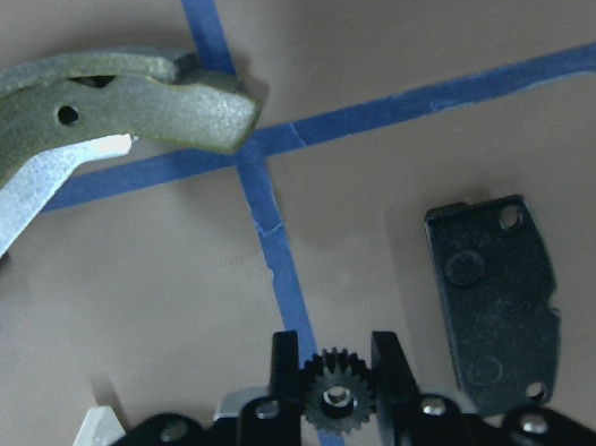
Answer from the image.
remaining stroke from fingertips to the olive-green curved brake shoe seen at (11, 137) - 7 millimeters
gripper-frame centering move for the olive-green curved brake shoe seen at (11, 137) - left: 98 millimeters; up: 69 millimeters
